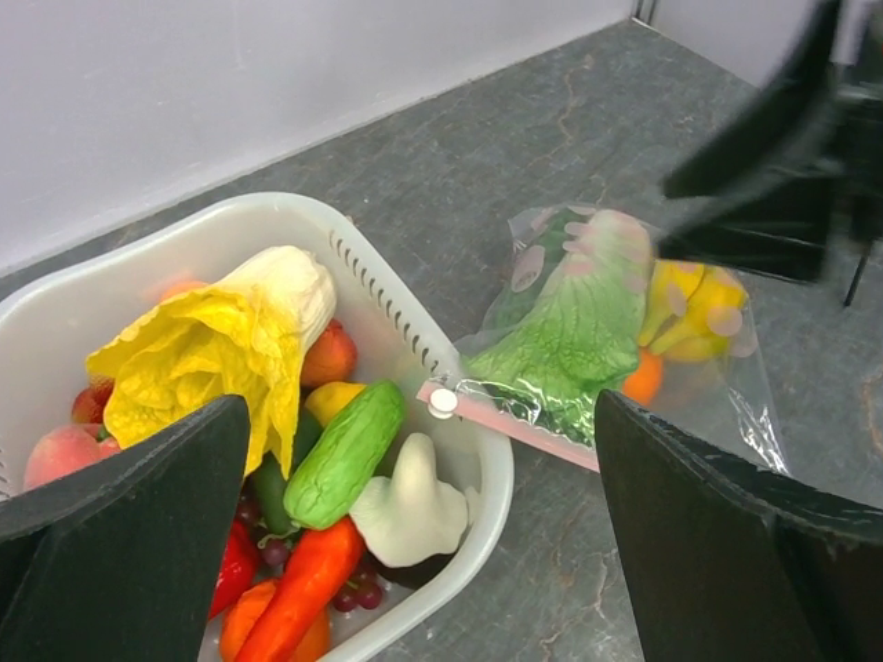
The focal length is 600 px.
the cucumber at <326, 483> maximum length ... 0.115 metres
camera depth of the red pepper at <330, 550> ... 0.380 metres
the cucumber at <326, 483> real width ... 0.042 metres
